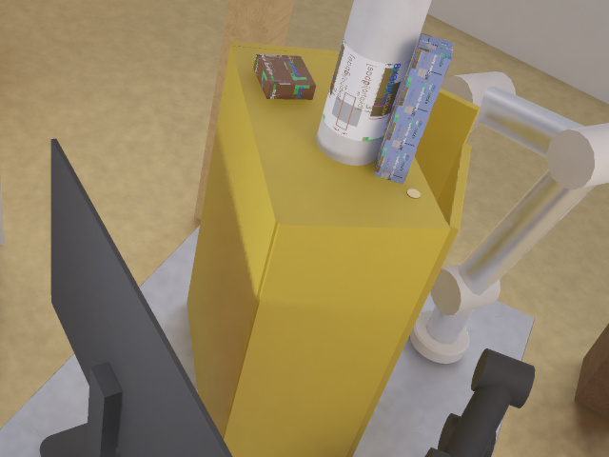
depth of the box seen at (284,77) (cm)	110
nearer the camera, point (278,52) or point (172,261)	point (278,52)
point (308,93) or point (422,318) in front	point (308,93)
camera depth of point (198,306) (cm)	143
point (201,337) z distance from camera (cm)	139
depth to point (546,391) (cm)	260
